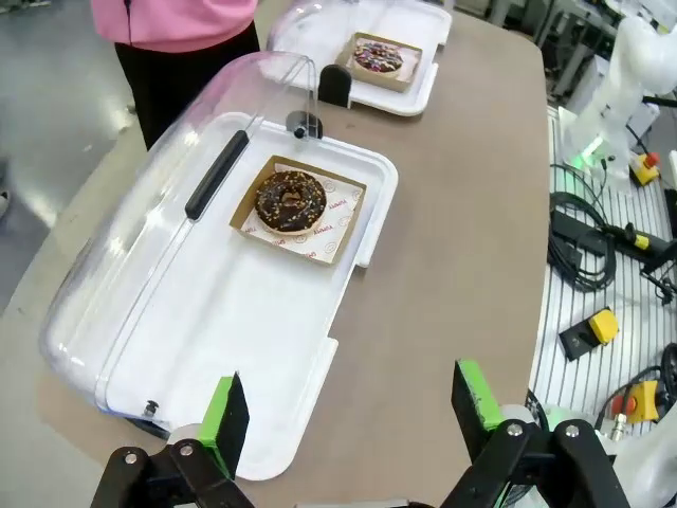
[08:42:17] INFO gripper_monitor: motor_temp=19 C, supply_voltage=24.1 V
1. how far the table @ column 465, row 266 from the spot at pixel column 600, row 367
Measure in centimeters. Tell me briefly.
~40.3 centimetres
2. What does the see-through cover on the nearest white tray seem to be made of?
It seems to be made of clear plastic.
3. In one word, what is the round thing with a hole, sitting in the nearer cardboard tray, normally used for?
Eating
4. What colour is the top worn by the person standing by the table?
Pink
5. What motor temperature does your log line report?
19 C
